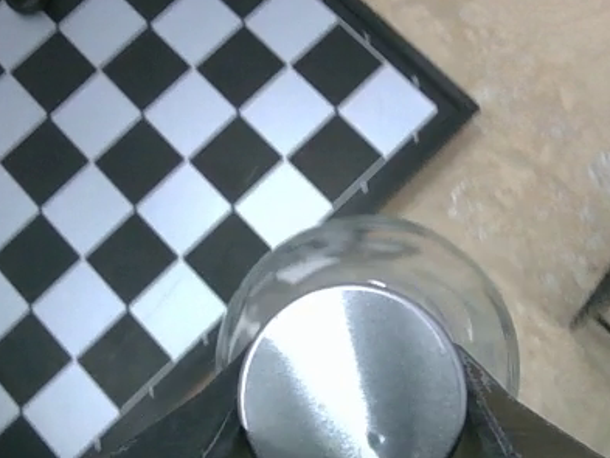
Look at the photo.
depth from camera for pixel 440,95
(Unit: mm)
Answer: Around 338 mm
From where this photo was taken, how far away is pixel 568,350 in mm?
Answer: Around 317 mm
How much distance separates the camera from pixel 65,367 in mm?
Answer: Around 334 mm
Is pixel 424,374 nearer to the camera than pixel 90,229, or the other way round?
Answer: Pixel 424,374
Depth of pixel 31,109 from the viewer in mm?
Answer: Around 370 mm
